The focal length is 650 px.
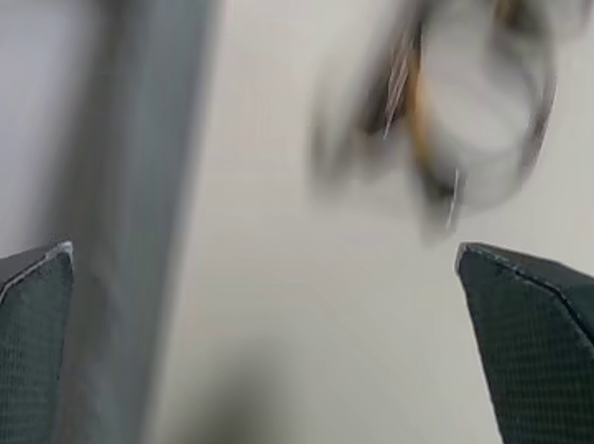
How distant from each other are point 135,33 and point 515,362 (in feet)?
0.434

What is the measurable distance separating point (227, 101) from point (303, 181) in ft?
0.100

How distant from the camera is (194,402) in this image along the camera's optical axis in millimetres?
132

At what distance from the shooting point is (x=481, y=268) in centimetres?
10.4

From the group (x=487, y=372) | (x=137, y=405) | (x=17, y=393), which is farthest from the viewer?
(x=137, y=405)

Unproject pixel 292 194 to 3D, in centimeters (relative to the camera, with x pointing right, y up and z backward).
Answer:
(-0.2, 0.7, -16.0)

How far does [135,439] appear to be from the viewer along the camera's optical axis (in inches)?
4.94

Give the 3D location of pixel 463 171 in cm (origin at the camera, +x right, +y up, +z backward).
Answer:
(4.2, 1.3, -17.2)

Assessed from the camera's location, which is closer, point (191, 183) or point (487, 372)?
point (487, 372)

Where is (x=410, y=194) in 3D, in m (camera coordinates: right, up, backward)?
(0.028, 0.007, -0.166)

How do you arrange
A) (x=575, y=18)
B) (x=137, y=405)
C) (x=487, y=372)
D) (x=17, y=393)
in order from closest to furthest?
1. (x=17, y=393)
2. (x=487, y=372)
3. (x=137, y=405)
4. (x=575, y=18)

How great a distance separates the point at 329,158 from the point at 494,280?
7.5 centimetres

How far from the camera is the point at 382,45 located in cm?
18.8

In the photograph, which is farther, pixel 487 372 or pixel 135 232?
pixel 135 232

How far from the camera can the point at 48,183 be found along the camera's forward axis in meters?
0.150

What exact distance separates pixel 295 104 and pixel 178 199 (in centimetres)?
4.3

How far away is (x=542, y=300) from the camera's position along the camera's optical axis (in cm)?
8.4

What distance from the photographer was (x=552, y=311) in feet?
0.269

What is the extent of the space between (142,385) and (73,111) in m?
0.074

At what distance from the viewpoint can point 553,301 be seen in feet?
0.268

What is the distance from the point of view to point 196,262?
0.478 feet

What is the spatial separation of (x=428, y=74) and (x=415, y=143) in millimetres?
25

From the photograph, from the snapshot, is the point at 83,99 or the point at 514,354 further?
the point at 83,99
